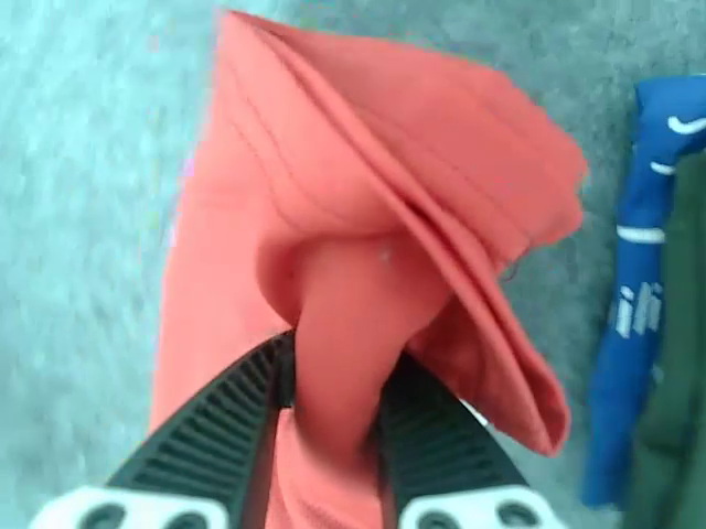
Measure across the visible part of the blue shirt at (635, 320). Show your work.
Physical size ≈ 15.8 cm
Edges: (604, 504), (678, 76)
Apparent size = √((678 − 604)² + (504 − 76)²) = 434 px
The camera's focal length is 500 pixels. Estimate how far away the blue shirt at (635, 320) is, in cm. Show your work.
Depth = focal length × physical size / apparent size = 500 × 15.8 / 434 = 18.2 cm
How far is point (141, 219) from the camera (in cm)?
20.0
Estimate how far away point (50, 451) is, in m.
0.237
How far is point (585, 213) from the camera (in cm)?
18.8
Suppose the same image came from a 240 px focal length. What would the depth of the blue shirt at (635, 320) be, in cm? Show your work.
Depth = focal length × physical size / apparent size = 240 × 15.8 / 434 = 8.7 cm
